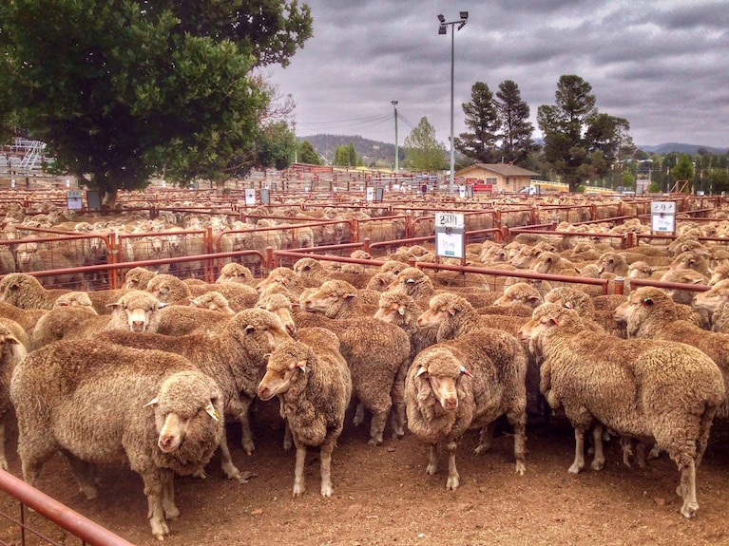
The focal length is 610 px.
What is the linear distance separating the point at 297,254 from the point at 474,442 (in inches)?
167

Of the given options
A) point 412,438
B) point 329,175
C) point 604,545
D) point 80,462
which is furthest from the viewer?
point 329,175

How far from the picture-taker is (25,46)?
16108 millimetres

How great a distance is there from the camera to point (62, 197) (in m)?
27.6

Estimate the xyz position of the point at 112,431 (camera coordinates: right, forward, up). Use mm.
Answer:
(-1648, 4057, -1039)

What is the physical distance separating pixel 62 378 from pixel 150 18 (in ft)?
53.7

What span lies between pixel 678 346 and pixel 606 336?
0.67m

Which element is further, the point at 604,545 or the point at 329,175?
the point at 329,175

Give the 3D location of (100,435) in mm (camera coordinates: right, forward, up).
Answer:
(-1736, 4074, -1068)

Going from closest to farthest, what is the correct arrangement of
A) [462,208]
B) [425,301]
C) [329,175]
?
1. [425,301]
2. [462,208]
3. [329,175]

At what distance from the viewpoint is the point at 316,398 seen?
453cm

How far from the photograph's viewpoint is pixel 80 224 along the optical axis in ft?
47.3

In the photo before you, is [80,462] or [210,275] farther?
[210,275]

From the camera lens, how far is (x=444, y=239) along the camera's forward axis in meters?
8.01

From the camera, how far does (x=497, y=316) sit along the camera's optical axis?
231 inches

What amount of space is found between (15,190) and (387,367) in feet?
122

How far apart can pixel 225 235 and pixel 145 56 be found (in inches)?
273

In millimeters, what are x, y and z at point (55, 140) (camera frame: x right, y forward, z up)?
(-9070, 18240, 3910)

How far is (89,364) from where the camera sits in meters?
4.29

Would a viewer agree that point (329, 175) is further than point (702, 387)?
Yes

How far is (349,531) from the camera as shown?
159 inches

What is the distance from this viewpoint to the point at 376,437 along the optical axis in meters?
5.39

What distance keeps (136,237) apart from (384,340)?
29.9 ft
